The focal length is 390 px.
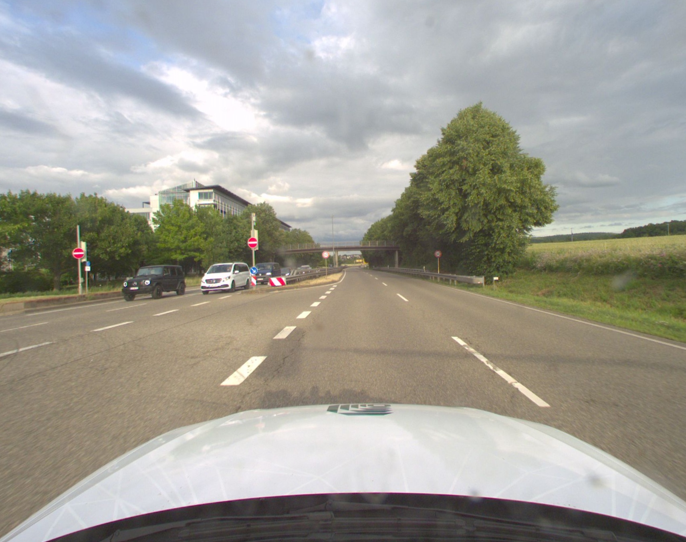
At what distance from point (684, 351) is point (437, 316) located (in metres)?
5.48

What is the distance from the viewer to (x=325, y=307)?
540 inches

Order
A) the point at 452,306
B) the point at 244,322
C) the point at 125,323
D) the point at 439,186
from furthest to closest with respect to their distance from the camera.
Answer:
the point at 439,186, the point at 452,306, the point at 125,323, the point at 244,322

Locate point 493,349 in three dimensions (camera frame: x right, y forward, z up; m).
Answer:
(2.61, 6.69, -1.33)

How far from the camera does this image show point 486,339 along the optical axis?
7621mm

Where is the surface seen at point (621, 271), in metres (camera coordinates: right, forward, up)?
(11.58, 15.81, 0.00)

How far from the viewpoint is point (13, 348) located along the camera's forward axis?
8.29 meters

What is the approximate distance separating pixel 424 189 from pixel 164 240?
40.6 m

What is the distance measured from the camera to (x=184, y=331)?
929 cm

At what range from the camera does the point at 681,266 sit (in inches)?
508

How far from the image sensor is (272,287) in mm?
25257

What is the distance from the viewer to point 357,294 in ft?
62.5

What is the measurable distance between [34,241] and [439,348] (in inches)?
1592

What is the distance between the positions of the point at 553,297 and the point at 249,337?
46.9ft

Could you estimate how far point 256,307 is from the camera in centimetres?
1414

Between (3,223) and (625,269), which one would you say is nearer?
(625,269)

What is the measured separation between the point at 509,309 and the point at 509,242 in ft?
46.6

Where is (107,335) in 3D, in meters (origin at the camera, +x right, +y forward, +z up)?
(-5.53, 9.39, -1.48)

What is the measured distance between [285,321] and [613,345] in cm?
727

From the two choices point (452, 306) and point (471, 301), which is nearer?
point (452, 306)

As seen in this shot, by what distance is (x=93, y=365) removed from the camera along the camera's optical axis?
635 centimetres

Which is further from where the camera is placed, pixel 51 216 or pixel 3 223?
pixel 51 216

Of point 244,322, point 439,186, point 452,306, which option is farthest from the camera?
point 439,186
